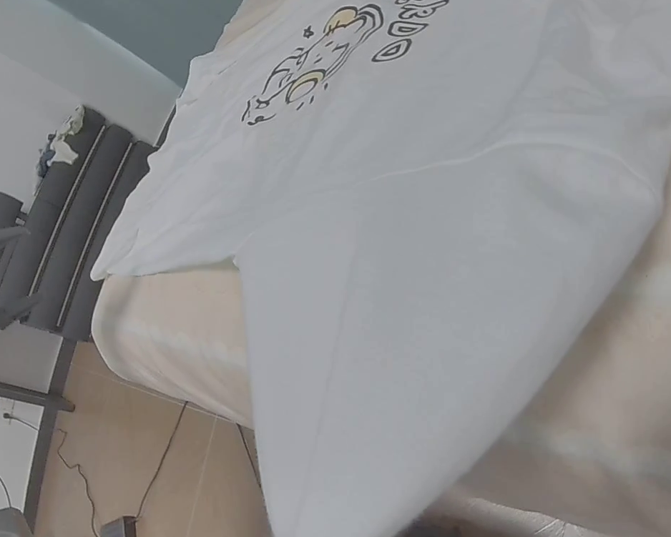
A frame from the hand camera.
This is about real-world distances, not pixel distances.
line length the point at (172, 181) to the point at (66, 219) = 158 centimeters.
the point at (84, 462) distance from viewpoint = 122 centimeters.
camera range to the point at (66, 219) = 160 centimeters.
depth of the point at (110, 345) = 45 centimeters.
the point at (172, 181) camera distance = 49 centimeters.
